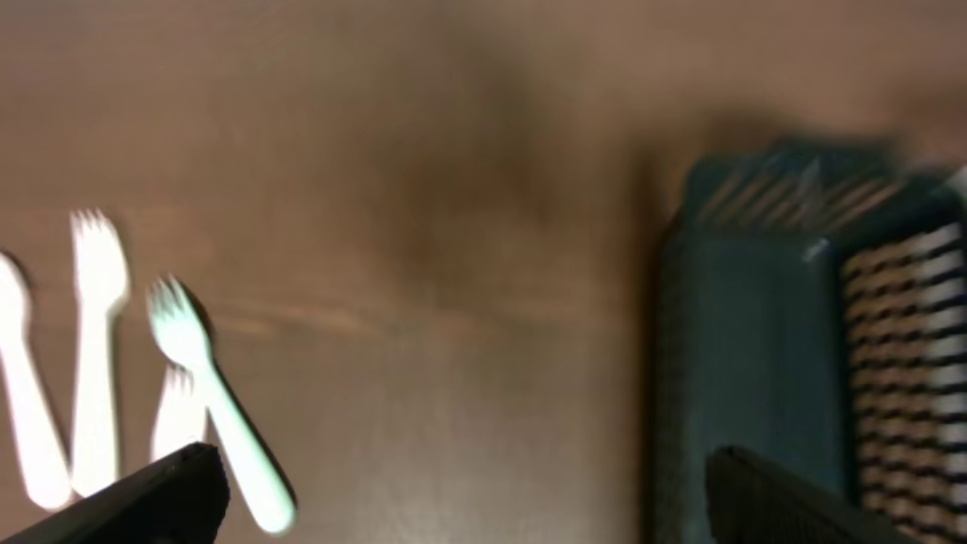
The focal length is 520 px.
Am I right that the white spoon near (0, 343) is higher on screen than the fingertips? yep
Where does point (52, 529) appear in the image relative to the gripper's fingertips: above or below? below
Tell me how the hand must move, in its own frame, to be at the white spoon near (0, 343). left 277 mm, down 94 mm, forward 194 mm
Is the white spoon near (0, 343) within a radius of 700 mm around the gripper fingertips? yep
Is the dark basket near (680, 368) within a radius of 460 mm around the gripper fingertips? yep
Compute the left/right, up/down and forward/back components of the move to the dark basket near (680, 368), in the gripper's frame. right 117 mm, down 85 mm, forward 157 mm
